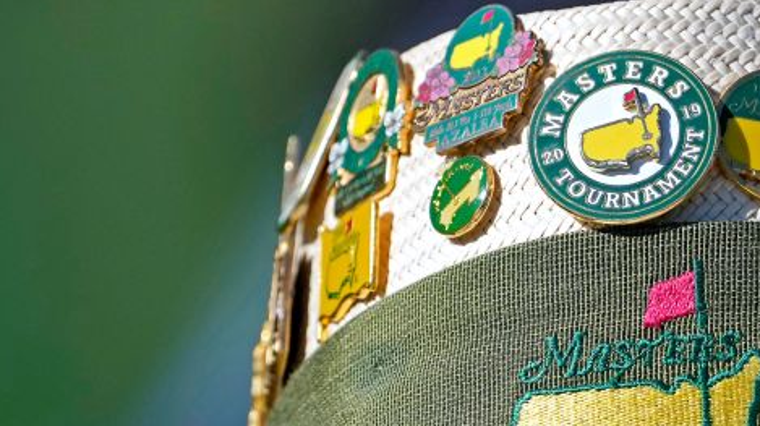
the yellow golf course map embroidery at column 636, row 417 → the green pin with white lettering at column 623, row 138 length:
48 mm
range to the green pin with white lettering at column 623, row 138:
445 mm
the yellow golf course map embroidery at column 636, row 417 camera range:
430 mm
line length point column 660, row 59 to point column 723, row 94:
12 mm
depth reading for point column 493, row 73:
460 mm
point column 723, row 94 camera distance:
446 mm
